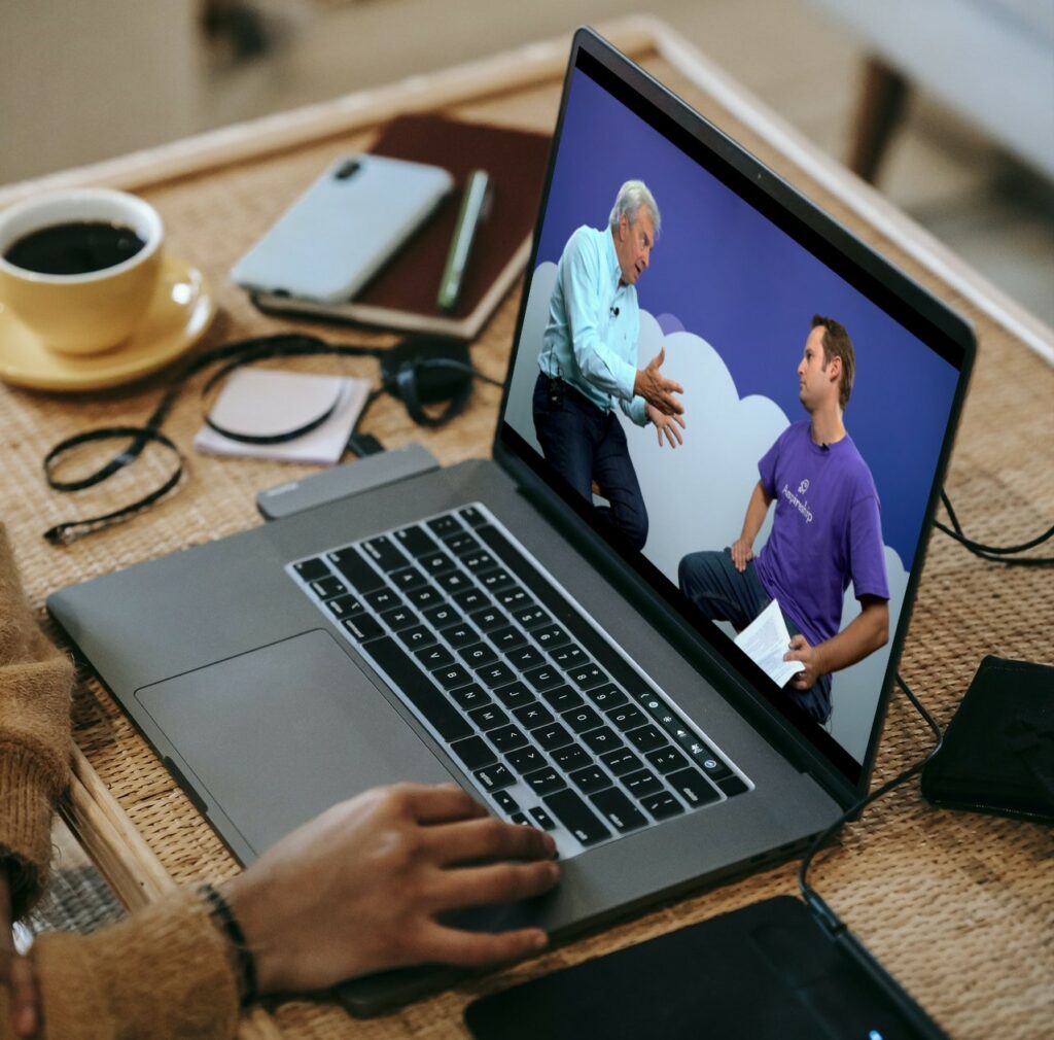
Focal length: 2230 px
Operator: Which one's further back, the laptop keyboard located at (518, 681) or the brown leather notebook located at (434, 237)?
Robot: the brown leather notebook
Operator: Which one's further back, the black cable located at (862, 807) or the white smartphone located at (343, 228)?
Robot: the white smartphone
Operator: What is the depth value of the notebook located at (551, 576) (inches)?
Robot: roughly 43.8 inches
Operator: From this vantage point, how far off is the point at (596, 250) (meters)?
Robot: roughly 1.075 meters
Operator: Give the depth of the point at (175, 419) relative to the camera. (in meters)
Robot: roughly 1.250 meters
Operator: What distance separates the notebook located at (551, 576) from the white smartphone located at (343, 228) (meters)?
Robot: roughly 0.335 meters
